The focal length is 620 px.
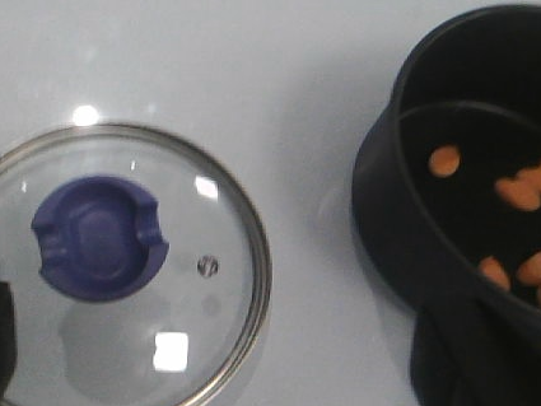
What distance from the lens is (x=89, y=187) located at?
0.281 m

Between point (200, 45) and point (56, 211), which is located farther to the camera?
point (200, 45)

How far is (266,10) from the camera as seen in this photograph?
0.406 meters

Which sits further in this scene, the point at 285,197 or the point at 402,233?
the point at 285,197

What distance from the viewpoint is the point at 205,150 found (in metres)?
0.351

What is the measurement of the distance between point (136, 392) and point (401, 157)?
0.552ft

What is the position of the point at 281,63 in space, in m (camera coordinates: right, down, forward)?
(0.007, -0.088, 0.392)

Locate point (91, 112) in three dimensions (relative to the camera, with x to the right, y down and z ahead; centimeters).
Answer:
(-10.4, -5.2, 35.5)

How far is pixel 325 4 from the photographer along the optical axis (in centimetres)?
41.6

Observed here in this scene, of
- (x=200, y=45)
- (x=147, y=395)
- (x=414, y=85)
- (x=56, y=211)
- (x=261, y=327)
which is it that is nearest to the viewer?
(x=56, y=211)

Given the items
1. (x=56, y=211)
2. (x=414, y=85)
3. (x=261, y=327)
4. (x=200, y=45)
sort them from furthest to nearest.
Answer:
(x=200, y=45), (x=414, y=85), (x=261, y=327), (x=56, y=211)

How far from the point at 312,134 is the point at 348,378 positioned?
0.461 feet

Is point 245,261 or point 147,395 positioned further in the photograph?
point 245,261

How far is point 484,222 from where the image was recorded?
0.369 metres

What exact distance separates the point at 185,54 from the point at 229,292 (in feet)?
0.497

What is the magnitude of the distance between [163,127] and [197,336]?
0.400 ft

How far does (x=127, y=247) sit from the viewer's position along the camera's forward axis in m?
0.280

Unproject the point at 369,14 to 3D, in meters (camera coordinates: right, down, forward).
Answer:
(0.066, -0.125, 0.419)

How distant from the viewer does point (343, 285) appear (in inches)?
13.57

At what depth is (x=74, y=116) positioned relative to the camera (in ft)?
1.154

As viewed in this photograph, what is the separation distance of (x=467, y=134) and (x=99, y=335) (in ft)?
0.804

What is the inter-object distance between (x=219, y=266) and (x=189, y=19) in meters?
0.167

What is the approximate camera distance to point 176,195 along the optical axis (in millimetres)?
345
